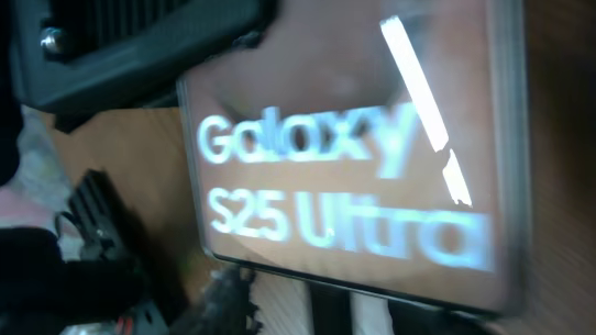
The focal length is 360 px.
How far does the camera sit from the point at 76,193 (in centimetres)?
51.2

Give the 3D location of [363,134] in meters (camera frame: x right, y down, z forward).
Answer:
(0.012, -0.006, 0.064)

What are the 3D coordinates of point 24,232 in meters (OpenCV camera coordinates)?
(-0.237, 0.056, 0.314)

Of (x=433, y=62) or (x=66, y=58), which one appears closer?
(x=433, y=62)

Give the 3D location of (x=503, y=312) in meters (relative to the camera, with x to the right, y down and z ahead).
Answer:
(0.033, 0.023, 0.057)

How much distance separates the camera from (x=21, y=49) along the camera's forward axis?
3.87 inches

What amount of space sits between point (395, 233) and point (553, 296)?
0.228 m

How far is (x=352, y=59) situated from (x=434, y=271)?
39 millimetres

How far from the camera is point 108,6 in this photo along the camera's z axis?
91 mm

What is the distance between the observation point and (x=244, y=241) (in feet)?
0.270

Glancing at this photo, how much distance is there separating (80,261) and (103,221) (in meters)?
0.097

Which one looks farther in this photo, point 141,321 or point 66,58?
point 141,321

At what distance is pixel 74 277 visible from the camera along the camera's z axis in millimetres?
337

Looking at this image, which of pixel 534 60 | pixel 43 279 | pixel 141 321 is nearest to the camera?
pixel 534 60

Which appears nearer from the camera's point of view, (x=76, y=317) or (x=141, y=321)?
(x=76, y=317)

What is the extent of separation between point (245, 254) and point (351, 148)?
0.037 m

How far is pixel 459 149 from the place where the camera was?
0.056 metres

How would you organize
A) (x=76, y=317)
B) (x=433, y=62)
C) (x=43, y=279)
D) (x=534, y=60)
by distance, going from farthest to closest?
1. (x=76, y=317)
2. (x=43, y=279)
3. (x=534, y=60)
4. (x=433, y=62)

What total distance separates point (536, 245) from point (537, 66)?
5.33 inches

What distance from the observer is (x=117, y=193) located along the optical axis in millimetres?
492

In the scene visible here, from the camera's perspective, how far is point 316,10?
2.54 inches

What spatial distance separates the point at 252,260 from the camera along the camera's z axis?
82 mm

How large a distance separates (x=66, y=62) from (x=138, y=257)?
1.187ft
